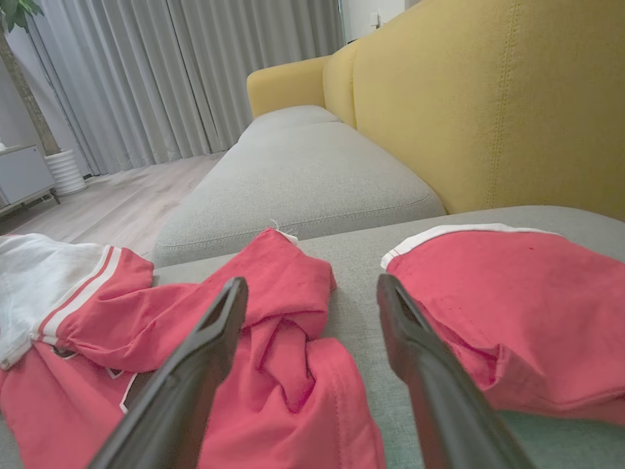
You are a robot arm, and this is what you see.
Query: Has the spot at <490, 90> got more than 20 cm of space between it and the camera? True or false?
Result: true
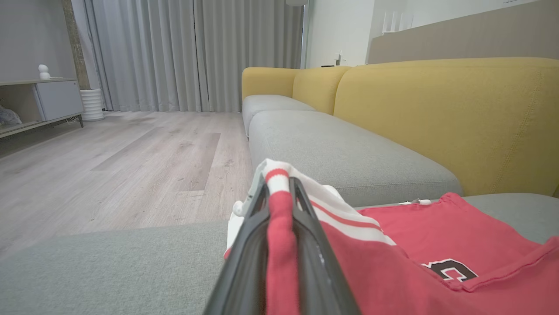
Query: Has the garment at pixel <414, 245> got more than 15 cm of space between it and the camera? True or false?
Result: true
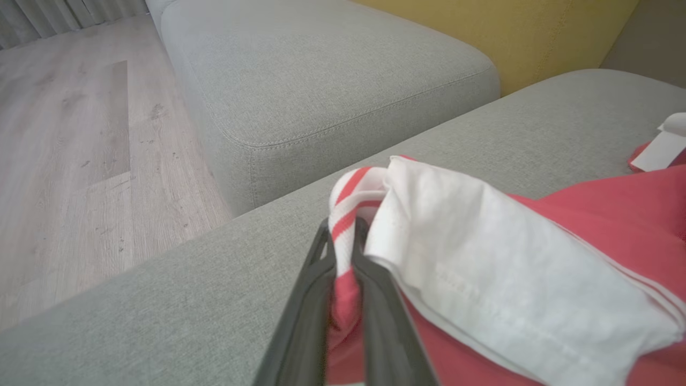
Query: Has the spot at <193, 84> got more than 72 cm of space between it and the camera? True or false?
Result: false
